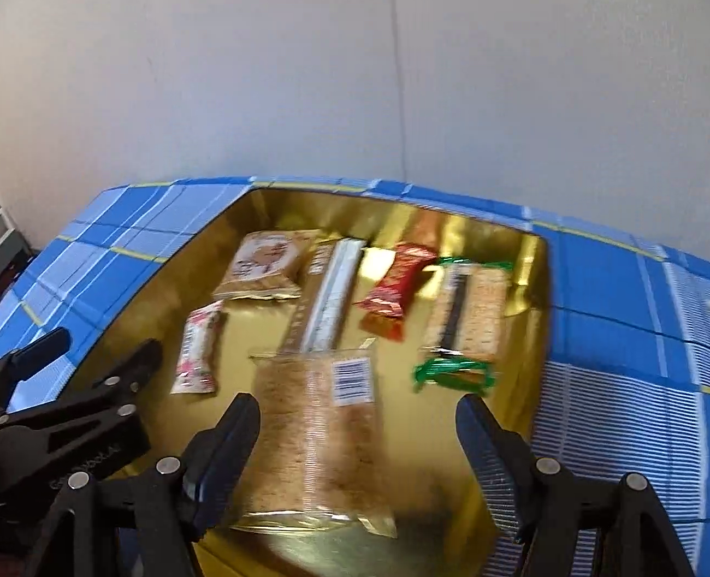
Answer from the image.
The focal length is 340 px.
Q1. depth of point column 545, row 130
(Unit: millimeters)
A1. Approximately 288 millimeters.

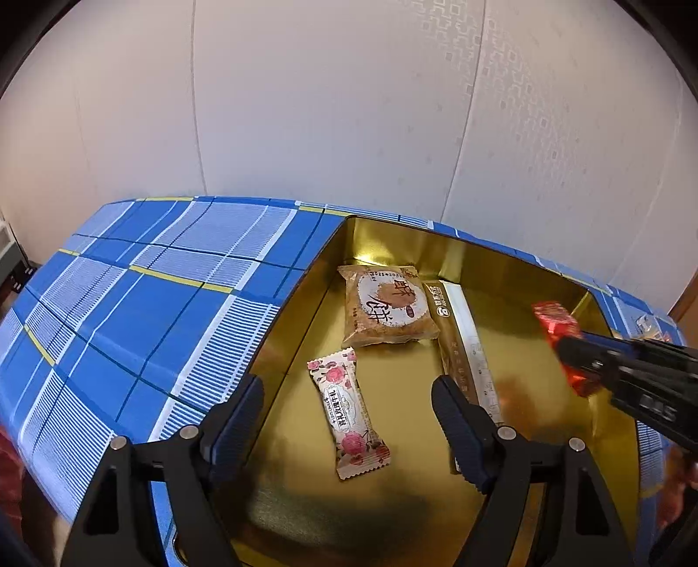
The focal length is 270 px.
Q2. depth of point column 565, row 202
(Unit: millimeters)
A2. Approximately 277 millimeters.

